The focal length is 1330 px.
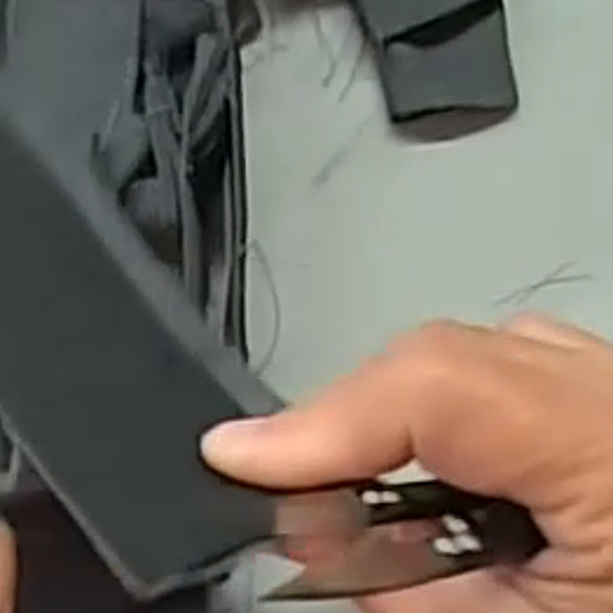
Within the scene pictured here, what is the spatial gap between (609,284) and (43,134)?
175 millimetres

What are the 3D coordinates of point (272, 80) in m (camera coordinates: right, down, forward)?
(-0.011, -0.070, 0.422)

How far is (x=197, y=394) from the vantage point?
0.24 m

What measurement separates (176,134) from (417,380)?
0.602 feet

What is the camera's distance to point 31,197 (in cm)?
29.2

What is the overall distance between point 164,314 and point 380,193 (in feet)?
0.55

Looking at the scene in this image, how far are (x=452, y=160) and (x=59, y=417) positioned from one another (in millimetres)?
218

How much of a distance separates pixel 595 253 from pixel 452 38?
0.08m

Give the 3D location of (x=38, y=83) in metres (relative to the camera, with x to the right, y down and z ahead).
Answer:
(-0.079, -0.065, 0.392)

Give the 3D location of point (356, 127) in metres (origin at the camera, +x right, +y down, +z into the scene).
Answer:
(0.015, -0.055, 0.421)

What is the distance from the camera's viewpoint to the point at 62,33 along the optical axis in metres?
0.40

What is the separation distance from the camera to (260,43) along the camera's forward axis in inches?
16.72

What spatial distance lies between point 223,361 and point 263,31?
0.20 metres

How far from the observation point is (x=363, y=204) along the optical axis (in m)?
0.41

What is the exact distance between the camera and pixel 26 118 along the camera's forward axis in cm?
38.3

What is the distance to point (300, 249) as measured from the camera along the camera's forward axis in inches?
15.99

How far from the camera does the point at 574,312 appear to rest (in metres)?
0.41

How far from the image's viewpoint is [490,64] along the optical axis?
1.402ft

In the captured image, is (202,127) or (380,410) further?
(202,127)
